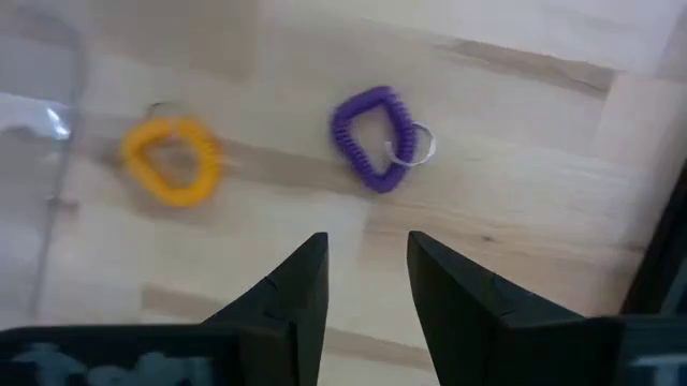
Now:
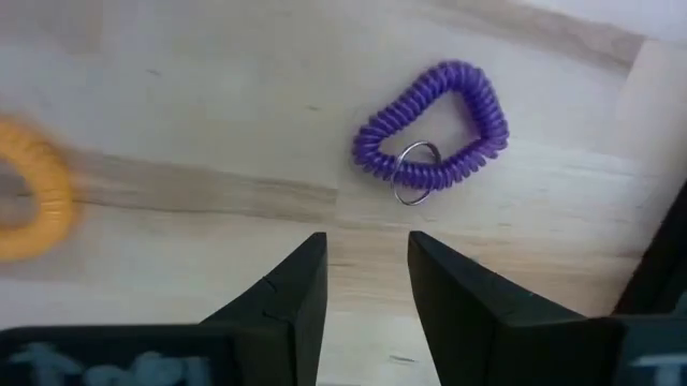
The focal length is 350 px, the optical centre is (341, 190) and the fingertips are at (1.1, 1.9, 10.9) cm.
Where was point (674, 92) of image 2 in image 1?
[649, 112]
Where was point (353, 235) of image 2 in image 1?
[399, 212]
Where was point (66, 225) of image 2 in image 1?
[210, 189]
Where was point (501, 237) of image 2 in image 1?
[514, 222]
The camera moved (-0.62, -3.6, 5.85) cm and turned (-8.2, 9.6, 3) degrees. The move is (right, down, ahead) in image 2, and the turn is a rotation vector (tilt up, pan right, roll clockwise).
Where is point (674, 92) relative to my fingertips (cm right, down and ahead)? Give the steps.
In image 1: (649, 112)
Lens distortion: small
Without the rotation = (649, 112) rotated by (8.2, -9.6, -3) degrees = (563, 57)
Shift in x = 563 − 674 = -111 px
Pixels from centre = 563 − 341 = 222 px
Depth = (focal length × move right − pixels from centre × move ahead) ÷ shift = (350 × (-0.62) − 222 × 5.85) ÷ (-111) = (-217 − 1298.7) ÷ (-111) = -1515.7 ÷ (-111) = 13.7 cm
Right of the camera ≈ 13.3 cm
Down from the camera ≈ -3.9 cm
Offset = (right, down, depth) − fingertips = (13.3, -3.9, 13.7) − (1.1, 1.9, 10.9) = (12.2, -5.8, 2.8) cm
Would closing now pinch that exact spot? no
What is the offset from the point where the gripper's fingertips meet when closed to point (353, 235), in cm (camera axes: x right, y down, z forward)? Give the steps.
In image 1: (399, 212)
Lens distortion: small
Without the rotation = (399, 212) rotated by (8.2, -9.6, -3) degrees = (340, 160)
Shift in y = 160 − 235 = -75 px
Pixels from centre = 160 − 190 = -30 px
Depth = (focal length × move down − pixels from centre × move ahead) ÷ shift = (350 × (-3.6) − (-30) × 5.85) ÷ (-75) = (-1260 − (-175.5)) ÷ (-75) = -1084.5 ÷ (-75) = 14.5 cm
Right of the camera = (x − centre x) × depth ÷ focal length = (353 − 341) × 14.5 ÷ 350 = 0.5 cm
Down from the camera = (y − centre y) × depth ÷ focal length = (235 − 190) × 14.5 ÷ 350 = 1.9 cm
Offset = (right, down, depth) − fingertips = (0.5, 1.9, 14.5) − (1.1, 1.9, 10.9) = (-0.6, 0.0, 3.6) cm
Would closing now pinch that exact spot? no
